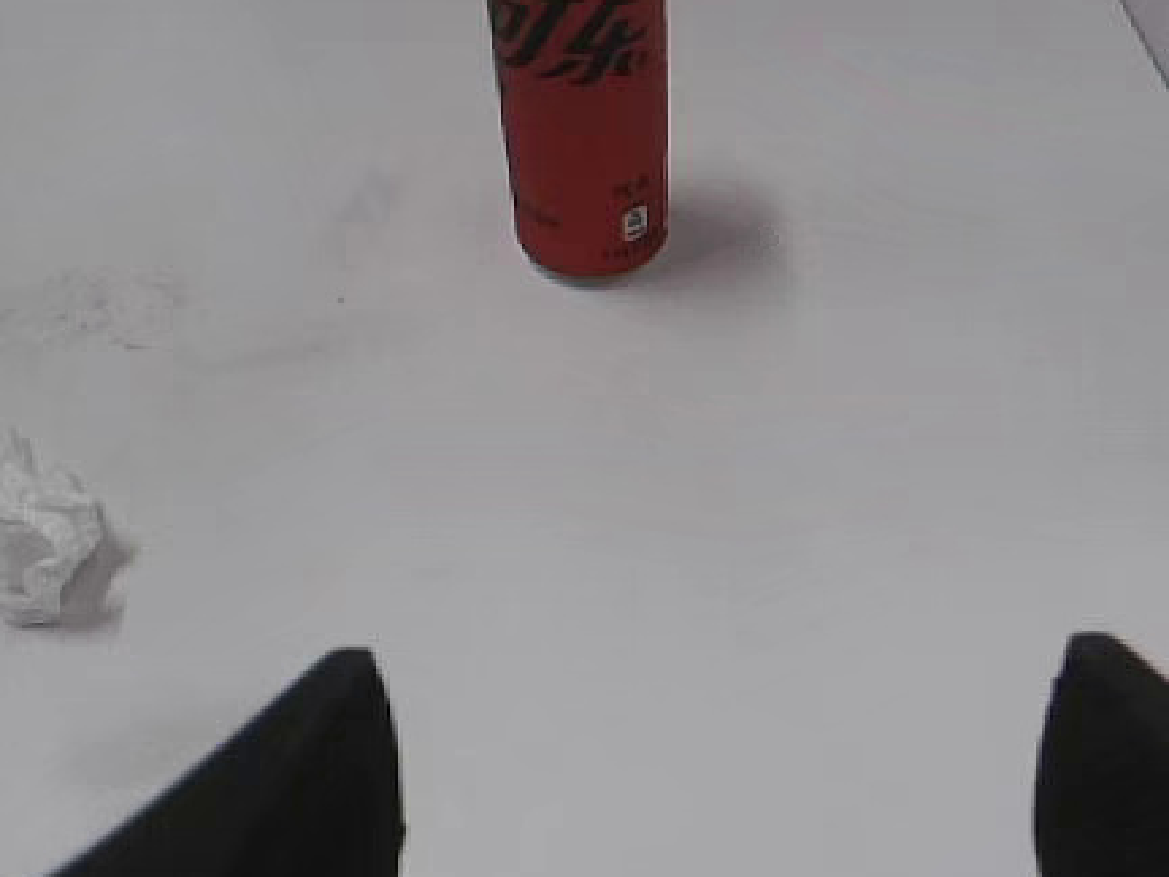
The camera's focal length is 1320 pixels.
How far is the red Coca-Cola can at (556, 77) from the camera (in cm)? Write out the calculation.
Real size ≈ 5.4 cm
Endpoints: (495, 79), (666, 75)
Apparent size = √((666 − 495)² + (79 − 75)²) = 171 px
Depth = focal length × real size / apparent size = 1320 × 5.4 / 171 = 41.7 cm
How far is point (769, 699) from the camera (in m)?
0.371
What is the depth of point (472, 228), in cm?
48.8
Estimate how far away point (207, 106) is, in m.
0.526
